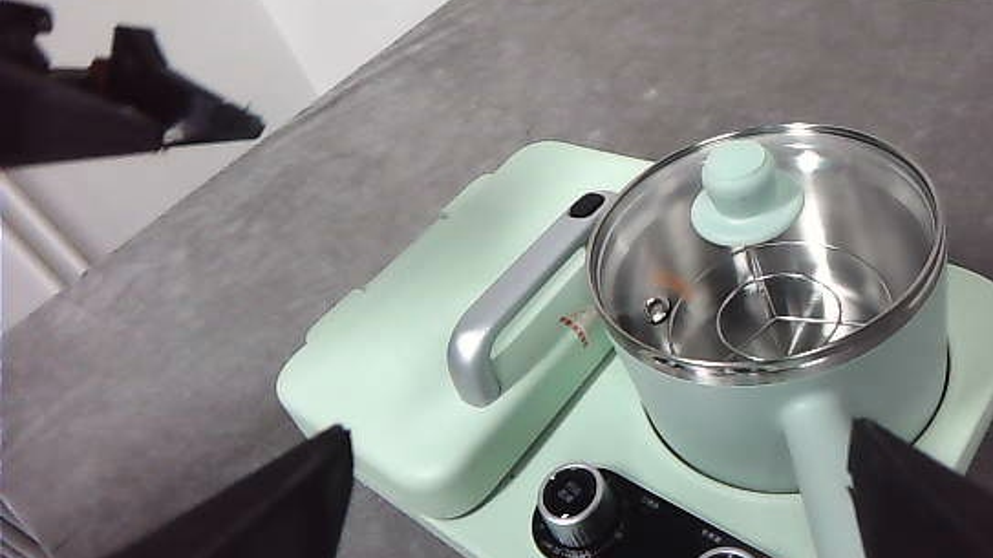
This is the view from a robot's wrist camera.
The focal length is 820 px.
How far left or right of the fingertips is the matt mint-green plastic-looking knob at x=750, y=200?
right 61 millimeters

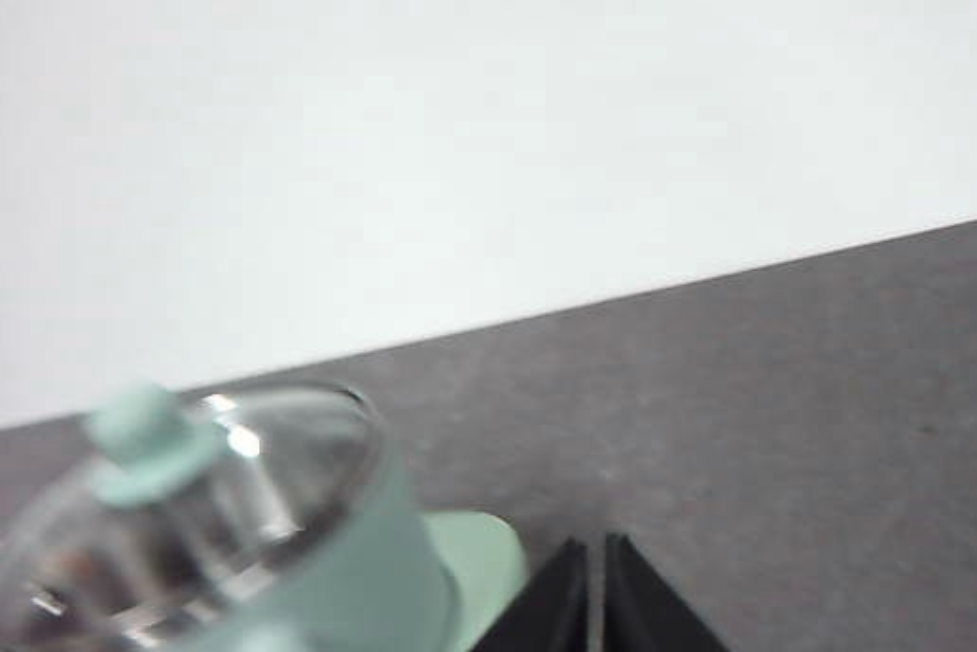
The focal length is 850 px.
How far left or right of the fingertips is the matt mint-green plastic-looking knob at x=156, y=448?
left 155 millimeters

